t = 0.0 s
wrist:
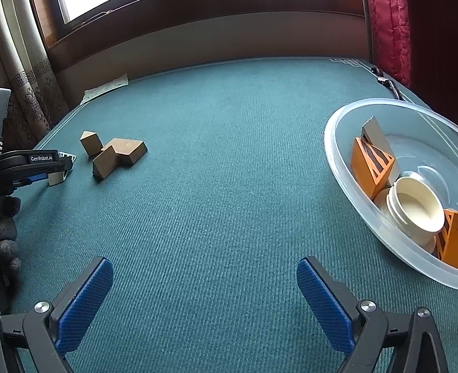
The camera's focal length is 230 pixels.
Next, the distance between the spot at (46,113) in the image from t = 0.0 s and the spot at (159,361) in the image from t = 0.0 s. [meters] 0.894
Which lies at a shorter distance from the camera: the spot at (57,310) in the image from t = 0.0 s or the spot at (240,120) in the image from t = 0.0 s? spot at (57,310) in the image from t = 0.0 s
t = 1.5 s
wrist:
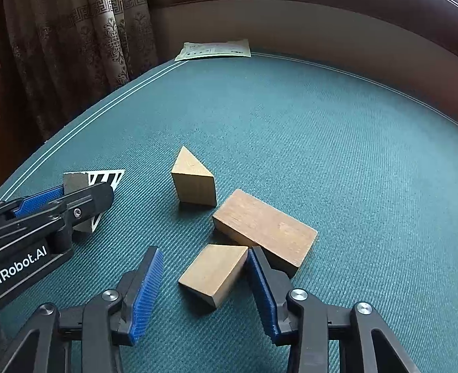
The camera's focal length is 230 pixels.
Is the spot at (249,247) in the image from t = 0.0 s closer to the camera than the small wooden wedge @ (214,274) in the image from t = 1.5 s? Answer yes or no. no
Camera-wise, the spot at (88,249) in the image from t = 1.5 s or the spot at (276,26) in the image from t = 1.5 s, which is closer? spot at (88,249) in the image from t = 1.5 s
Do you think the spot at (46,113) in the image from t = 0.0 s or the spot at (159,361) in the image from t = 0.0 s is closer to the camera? spot at (159,361) in the image from t = 0.0 s
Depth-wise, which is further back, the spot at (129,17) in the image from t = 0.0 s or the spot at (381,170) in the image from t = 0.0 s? spot at (129,17) in the image from t = 0.0 s
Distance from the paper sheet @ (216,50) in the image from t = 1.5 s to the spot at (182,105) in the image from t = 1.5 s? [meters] 0.225
